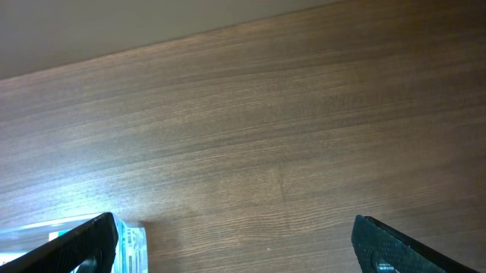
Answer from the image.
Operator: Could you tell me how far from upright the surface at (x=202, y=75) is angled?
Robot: 90 degrees
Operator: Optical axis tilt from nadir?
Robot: 20 degrees
